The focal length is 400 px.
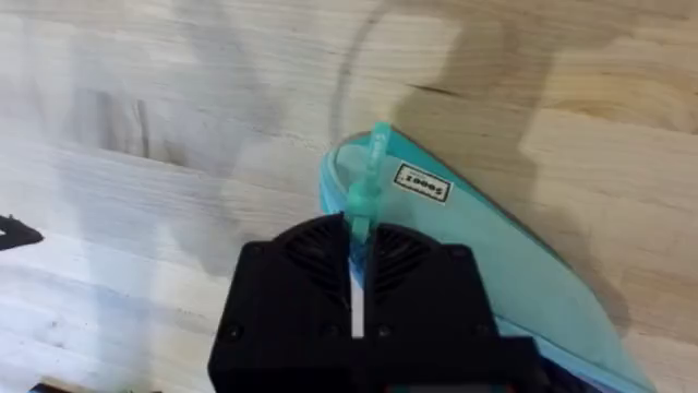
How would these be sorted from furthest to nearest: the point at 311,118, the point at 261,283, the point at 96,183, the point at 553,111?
1. the point at 96,183
2. the point at 311,118
3. the point at 553,111
4. the point at 261,283

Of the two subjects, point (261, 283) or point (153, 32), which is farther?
point (153, 32)

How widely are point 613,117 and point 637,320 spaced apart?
0.146m

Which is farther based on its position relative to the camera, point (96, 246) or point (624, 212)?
point (96, 246)

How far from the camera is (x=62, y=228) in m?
0.360

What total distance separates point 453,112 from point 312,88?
0.314ft

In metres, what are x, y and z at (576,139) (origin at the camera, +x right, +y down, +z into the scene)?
(0.139, -0.032, 0.249)

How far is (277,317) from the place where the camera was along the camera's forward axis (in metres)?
0.131

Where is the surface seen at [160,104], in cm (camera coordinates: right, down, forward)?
(-14.6, -6.5, 30.1)

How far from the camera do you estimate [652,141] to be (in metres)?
0.241

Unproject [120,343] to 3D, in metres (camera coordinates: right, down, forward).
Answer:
(-0.230, 0.150, 0.392)

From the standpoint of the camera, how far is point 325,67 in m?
0.267

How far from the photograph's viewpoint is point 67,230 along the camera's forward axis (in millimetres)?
360

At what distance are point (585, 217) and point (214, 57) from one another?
275mm

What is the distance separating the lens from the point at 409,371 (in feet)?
0.330

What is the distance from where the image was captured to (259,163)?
0.299m

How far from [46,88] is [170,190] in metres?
0.126

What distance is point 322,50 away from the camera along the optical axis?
0.264 m

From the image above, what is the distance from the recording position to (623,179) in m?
0.251

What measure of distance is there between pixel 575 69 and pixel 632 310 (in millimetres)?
172

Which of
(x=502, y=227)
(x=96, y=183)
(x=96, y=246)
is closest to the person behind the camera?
(x=502, y=227)

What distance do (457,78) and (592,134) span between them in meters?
0.090

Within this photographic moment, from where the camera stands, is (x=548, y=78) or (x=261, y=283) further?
(x=548, y=78)
